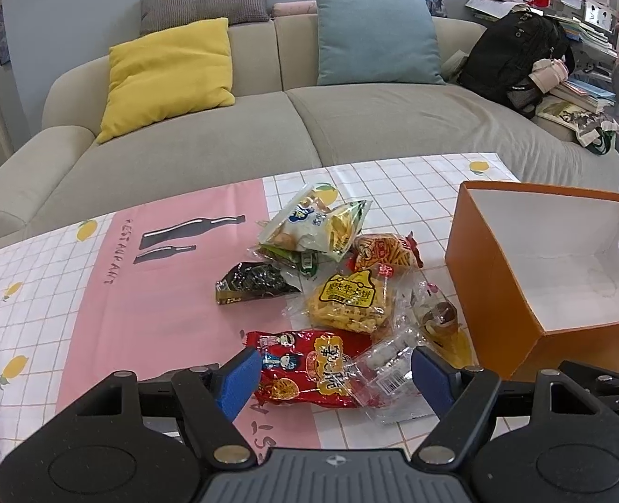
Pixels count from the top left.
Is pixel x=331, y=242 set back farther from the camera than pixel x=184, y=390? Reply YES or NO. YES.
Distance of pixel x=189, y=254 from the lens in inches? 18.4
How distant is pixel x=241, y=138 from pixel x=407, y=151 in inches? 14.5
Depth estimate for pixel x=567, y=274, please. In inches, please. 14.9
Estimate the camera's range to pixel x=241, y=138. In inches, please. 29.8
Tell me the distance between pixel x=189, y=254 and pixel x=386, y=249. In inches, please. 10.5
Estimate the camera's range to pixel x=386, y=249. In inches, please. 15.3
